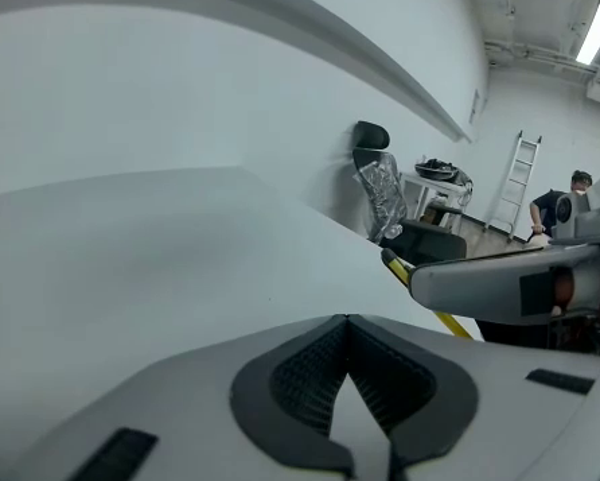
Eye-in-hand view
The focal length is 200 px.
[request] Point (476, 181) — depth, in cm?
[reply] approx. 258.5 cm
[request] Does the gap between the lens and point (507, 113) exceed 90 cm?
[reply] yes
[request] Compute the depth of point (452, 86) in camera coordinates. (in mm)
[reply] approx. 1293 mm
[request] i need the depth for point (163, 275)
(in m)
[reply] approx. 0.263 m
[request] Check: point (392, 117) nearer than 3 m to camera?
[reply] yes
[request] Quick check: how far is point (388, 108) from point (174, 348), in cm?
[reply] approx. 160.7 cm
